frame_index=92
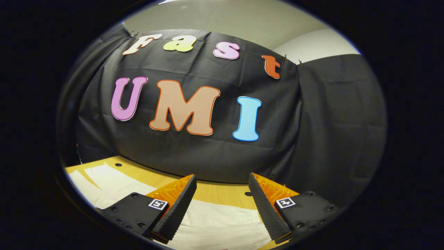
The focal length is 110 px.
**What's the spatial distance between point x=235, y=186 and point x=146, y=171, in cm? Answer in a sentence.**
Going straight from point x=235, y=186 to point x=146, y=171 covers 62.6 cm.

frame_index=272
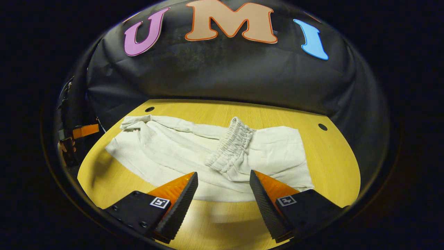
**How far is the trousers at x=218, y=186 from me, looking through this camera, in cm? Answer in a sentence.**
The estimated depth of the trousers at x=218, y=186 from the camera is 20.2 cm.

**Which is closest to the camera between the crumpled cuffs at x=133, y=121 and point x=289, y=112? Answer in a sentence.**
Depth-wise, of the crumpled cuffs at x=133, y=121 and point x=289, y=112, the nearer is the crumpled cuffs at x=133, y=121.

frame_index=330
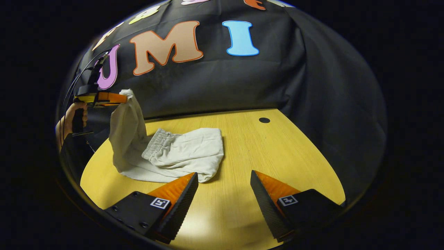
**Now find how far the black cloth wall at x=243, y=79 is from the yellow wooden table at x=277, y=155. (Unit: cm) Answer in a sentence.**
A string stretched from the yellow wooden table at x=277, y=155 to the black cloth wall at x=243, y=79 would measure 44.8 cm.

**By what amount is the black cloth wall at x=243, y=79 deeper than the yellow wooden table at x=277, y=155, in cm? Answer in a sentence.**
The depth of the black cloth wall at x=243, y=79 exceeds that of the yellow wooden table at x=277, y=155 by 20.6 cm.

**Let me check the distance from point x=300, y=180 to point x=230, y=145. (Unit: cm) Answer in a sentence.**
The distance of point x=300, y=180 from point x=230, y=145 is about 27.7 cm.

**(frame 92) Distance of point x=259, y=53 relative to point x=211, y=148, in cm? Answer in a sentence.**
The distance from point x=211, y=148 to point x=259, y=53 is 101.0 cm.

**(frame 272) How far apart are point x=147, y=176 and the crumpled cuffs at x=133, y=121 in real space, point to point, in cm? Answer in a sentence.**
The estimated distance from the crumpled cuffs at x=133, y=121 to point x=147, y=176 is 29.9 cm.

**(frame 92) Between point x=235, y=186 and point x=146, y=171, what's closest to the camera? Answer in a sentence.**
Between point x=235, y=186 and point x=146, y=171, the lens is nearest to point x=146, y=171.

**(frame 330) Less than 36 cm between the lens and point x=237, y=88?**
No.

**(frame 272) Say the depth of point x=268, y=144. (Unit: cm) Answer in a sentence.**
Relative to the camera, point x=268, y=144 sits at a depth of 26.3 cm.

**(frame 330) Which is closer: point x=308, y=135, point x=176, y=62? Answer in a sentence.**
Looking at point x=308, y=135 and point x=176, y=62, what sits nearer the lens is point x=176, y=62.

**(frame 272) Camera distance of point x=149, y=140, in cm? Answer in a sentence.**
The distance from the camera to point x=149, y=140 is 32.4 cm.

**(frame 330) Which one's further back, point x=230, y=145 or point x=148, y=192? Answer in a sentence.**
Of point x=230, y=145 and point x=148, y=192, the camera is farther from point x=230, y=145.

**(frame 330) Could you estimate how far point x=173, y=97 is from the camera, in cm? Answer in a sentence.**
From the look of it, point x=173, y=97 is 56.9 cm from the camera.

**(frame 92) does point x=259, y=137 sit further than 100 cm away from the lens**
No.

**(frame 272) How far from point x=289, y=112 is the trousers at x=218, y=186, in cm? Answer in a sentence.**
distance from the trousers at x=218, y=186 to point x=289, y=112 is roughly 51.2 cm

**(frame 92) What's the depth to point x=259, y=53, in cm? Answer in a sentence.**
Point x=259, y=53 sits 75.9 cm from the camera.

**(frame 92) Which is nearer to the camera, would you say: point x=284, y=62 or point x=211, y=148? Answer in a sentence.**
When point x=284, y=62 and point x=211, y=148 are compared by distance to the camera, the closer is point x=211, y=148.

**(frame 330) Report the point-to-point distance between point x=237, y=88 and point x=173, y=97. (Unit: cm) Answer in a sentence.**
In the real scene, point x=237, y=88 and point x=173, y=97 are separated by 36.0 cm, point to point.

